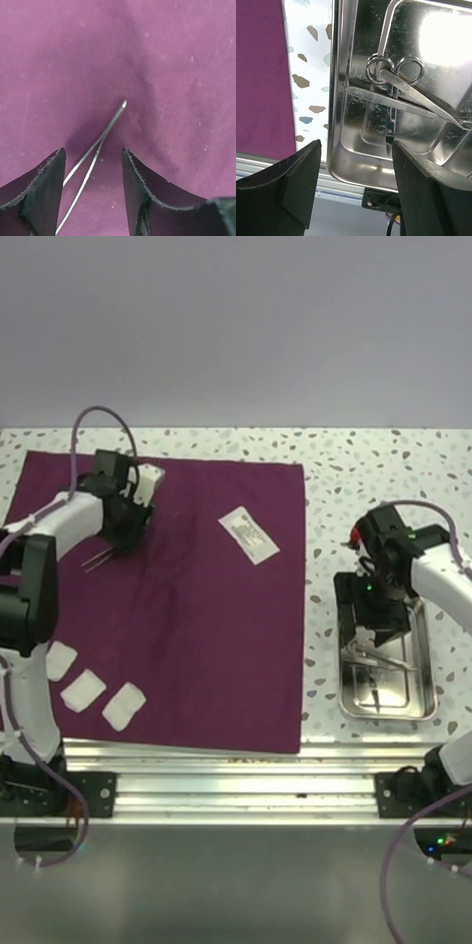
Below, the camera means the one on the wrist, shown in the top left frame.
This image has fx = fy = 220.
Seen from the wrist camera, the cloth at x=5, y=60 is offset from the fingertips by 6 cm to the left.
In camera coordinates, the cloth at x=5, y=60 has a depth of 14 cm.
